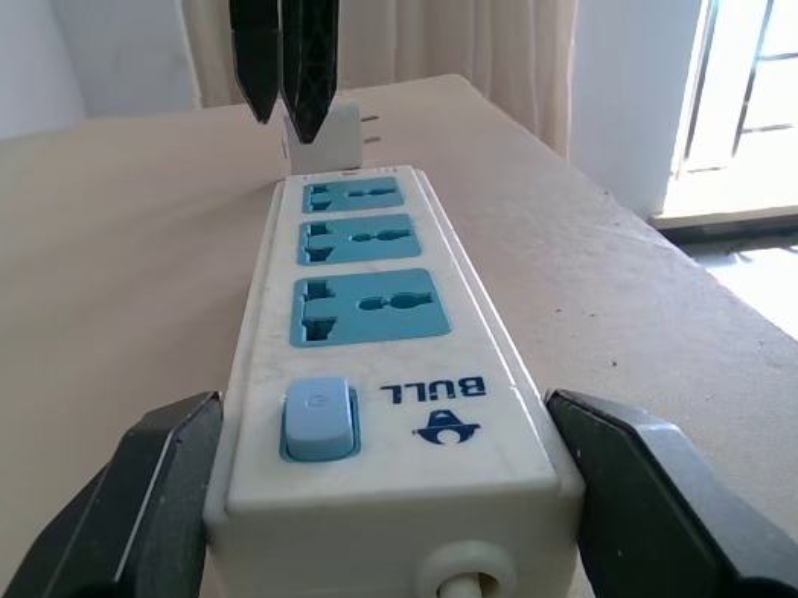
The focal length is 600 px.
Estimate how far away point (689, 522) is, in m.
0.064
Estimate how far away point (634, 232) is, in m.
0.222
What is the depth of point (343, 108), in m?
0.294
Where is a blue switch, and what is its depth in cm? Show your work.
Position in the image: (320, 407)
Edges: (284, 419), (355, 419)
Size in the image = 355 - 284 = 71 px
Real size ≈ 1.1 cm
Depth = focal length × real size / size in the image = 600 × 1.1 / 71 = 9.3 cm
